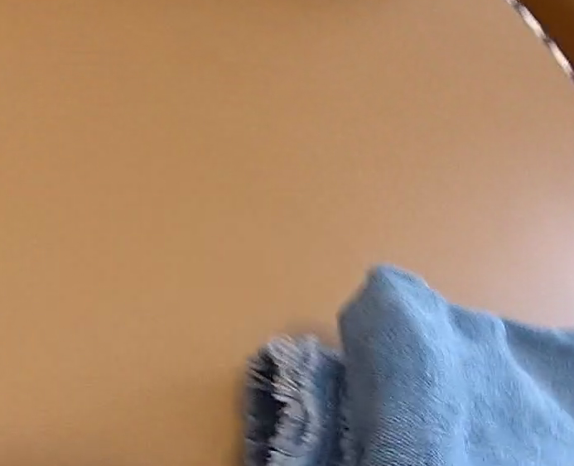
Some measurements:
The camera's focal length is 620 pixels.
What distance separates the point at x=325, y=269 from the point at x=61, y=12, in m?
0.156m
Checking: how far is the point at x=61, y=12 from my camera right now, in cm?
23.7cm
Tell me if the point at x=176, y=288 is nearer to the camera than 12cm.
no
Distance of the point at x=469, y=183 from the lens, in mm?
337mm
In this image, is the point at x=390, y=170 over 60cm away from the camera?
no
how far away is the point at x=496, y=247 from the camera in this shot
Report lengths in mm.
323mm
